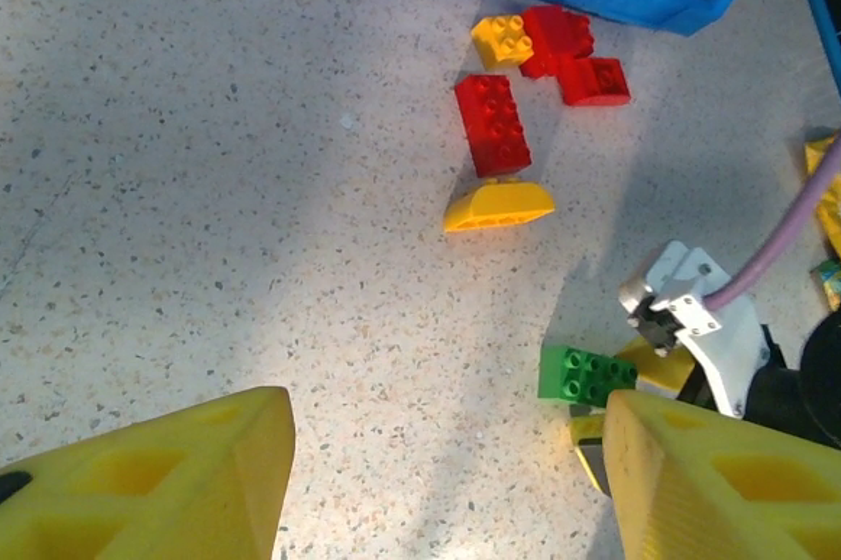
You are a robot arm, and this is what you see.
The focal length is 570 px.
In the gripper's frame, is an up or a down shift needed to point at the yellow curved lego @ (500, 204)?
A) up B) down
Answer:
B
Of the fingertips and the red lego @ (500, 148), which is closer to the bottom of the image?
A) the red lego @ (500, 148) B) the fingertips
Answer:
B
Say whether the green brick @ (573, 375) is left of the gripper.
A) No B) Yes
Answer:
A
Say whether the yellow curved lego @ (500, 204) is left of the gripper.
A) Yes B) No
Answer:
B
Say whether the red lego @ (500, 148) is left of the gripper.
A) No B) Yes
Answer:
A
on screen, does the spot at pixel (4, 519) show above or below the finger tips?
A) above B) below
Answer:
B
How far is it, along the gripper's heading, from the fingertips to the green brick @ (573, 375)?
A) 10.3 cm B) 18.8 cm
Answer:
B
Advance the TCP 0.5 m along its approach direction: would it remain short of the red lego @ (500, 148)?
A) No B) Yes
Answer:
A
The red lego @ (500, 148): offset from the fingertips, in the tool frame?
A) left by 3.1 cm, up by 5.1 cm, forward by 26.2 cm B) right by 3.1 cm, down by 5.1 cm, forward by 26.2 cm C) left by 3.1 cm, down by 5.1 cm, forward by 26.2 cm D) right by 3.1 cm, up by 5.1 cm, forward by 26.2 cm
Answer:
B
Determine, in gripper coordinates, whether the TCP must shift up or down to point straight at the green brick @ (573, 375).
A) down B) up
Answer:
A
